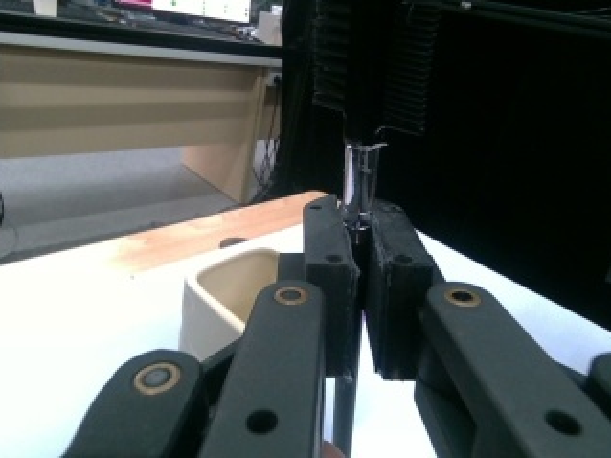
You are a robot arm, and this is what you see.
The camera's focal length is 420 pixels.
- How far away from the viewer does point (274,20) sit? In metres, please. Leave out the unit.
= 1.94
- Does point (117,183) appear deeper in the image than point (263,200)?
= yes
- Camera-to-point (133,196) range? In metres, please. Leave out the unit.
= 1.98
- How far is point (322,133) from where the picture was taken? In metres, please. Leave out the unit.
= 1.54
- i need the depth for point (228,282)
In metres, please. Leave out the unit.
= 0.29
- Distance from point (228,282) to point (133,196)? In metres, please. Leave out the unit.
= 1.87
